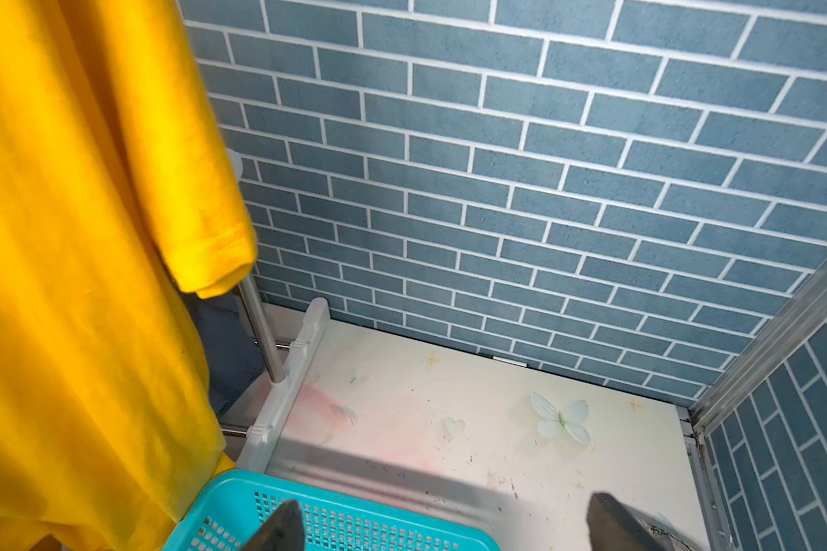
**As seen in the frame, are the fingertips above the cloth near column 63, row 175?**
no

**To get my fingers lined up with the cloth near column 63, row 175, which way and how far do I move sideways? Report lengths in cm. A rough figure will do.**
left: 21 centimeters

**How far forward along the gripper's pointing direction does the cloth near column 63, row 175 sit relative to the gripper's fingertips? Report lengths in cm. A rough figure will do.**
roughly 15 centimeters

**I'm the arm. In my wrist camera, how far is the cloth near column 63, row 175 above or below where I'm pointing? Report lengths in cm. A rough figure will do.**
up: 5 centimeters

